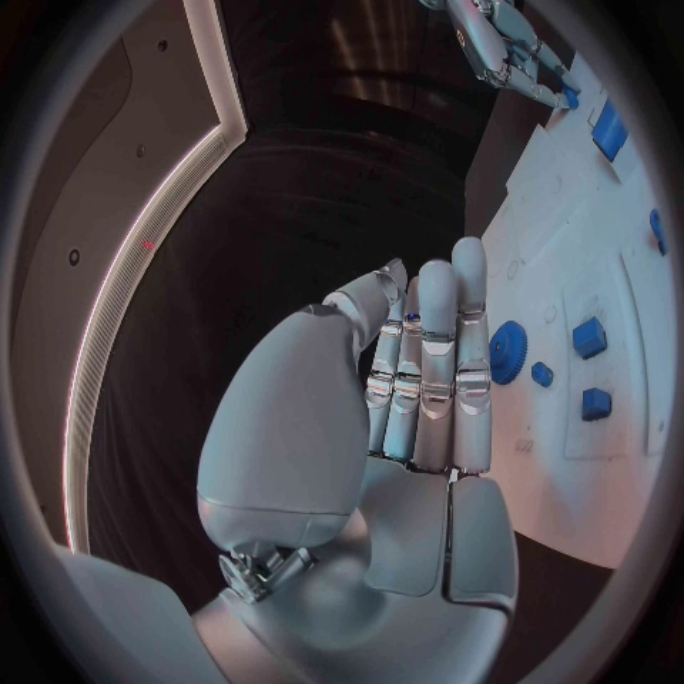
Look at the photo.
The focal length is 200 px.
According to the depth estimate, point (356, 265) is 26.4 in from the camera.
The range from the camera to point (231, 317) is 24.9 in.
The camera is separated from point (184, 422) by 21.3 in.
